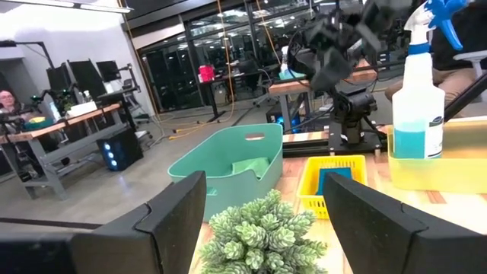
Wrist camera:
Question: In which direction and by how much should the end effector translate sideways to align with the white bottle at <418, 101>?
1) 296 mm to the right
2) 296 mm to the left
Answer: 1

Question: How far is it, along the gripper's heading, from the fingertips to the white bottle at <418, 101>?
1) 333 mm
2) 466 mm
Answer: 1

